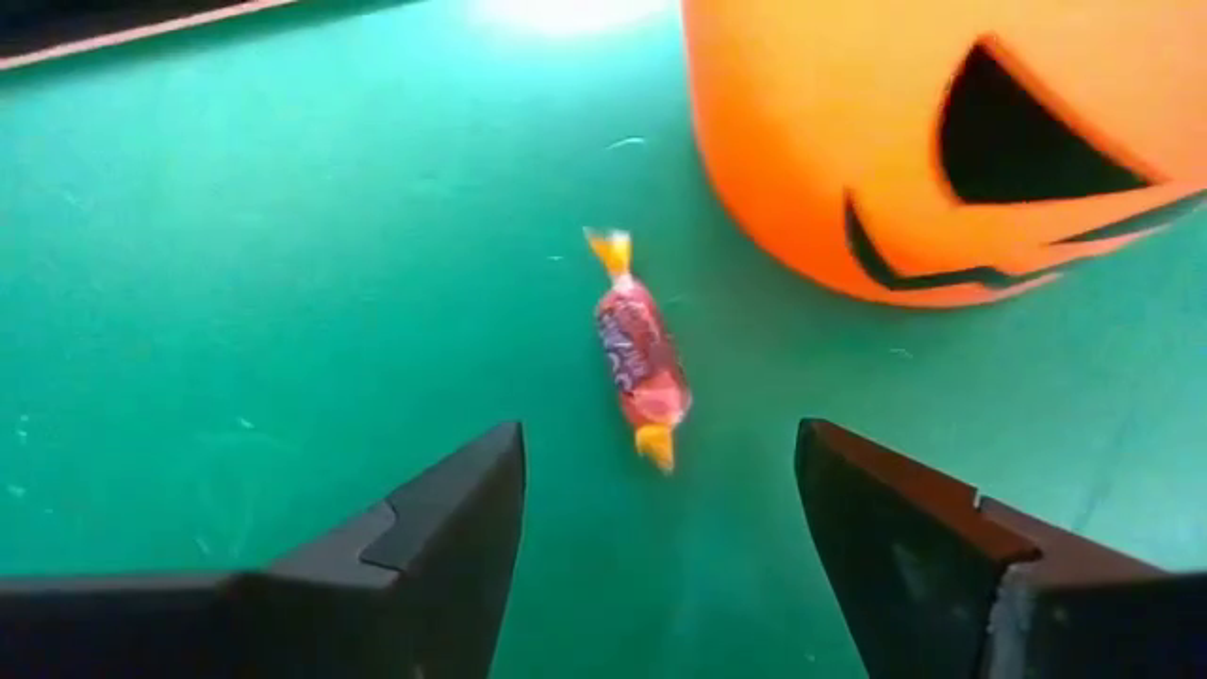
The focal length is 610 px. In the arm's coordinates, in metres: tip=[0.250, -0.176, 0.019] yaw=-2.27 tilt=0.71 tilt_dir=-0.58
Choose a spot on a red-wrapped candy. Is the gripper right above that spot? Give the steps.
Red-wrapped candy: at (638, 355)
Going straight down, the gripper lands at: (675, 468)
Gap right in the image ≈ -0.007 m
Gap up in the image ≈ 0.024 m
Image right, in the arm's axes = (cos(yaw), sin(yaw)) = (cos(-2.27), sin(-2.27)) = (-0.644, -0.765)
Image up, in the arm's axes = (-sin(yaw), cos(yaw)) = (0.765, -0.644)
Move = gap right · image right + gap up · image up = -0.007 · (-0.644, -0.765) + 0.024 · (0.765, -0.644) = (0.023, -0.010) m
New position = tip + move = (0.250, -0.176) + (0.023, -0.010) = (0.273, -0.186) m
Distance to move = √(0.023² + (-0.010)²) = 0.025 m
Lined up (within 0.02 m)? 0.025 ≥ 0.02, so no
